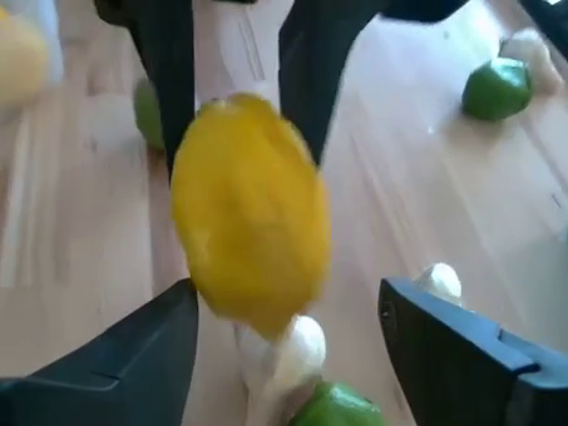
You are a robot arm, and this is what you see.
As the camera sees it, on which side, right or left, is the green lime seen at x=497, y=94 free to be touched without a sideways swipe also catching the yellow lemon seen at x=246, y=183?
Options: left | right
right
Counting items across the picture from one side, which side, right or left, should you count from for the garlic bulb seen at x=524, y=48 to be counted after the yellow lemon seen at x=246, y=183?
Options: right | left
left
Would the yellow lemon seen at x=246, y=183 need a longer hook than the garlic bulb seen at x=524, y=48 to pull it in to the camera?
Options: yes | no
no
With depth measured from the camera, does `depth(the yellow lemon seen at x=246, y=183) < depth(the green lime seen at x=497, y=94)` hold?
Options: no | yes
yes
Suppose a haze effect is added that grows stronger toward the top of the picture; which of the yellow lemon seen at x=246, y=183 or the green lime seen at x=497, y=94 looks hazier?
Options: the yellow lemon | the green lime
the green lime
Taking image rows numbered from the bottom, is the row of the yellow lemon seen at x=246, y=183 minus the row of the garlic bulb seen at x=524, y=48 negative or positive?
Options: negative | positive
negative
